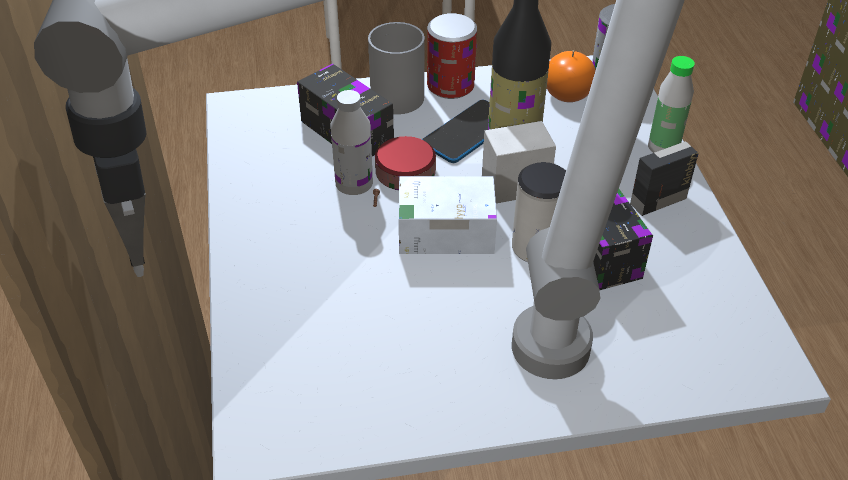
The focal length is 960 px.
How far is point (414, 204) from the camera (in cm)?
121.7
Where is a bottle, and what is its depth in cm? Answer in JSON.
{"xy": [672, 105], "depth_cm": 132.0}
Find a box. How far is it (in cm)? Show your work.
Position in the image: (514, 155)
Edge pixels: (482, 168), (554, 156)
Apparent size = √((554 - 482)² + (168 - 156)²) = 73 px
Physical size ≈ 10.0 cm
Distance = focal length · physical size / apparent size = 960 · 10.0 / 73 = 131.5 cm
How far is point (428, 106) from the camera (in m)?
1.465
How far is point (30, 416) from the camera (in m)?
2.069
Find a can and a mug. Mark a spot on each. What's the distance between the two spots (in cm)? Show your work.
Can: at (404, 160), depth ≈ 132.1 cm
Mug: at (397, 67), depth ≈ 139.0 cm
Difference across the image ≈ 14.1 cm
Depth difference = 139.0 - 132.1 = 6.9 cm
Total distance = √(difference across the image² + depth difference²) = √(14.1² + 6.9²) = 15.7 cm
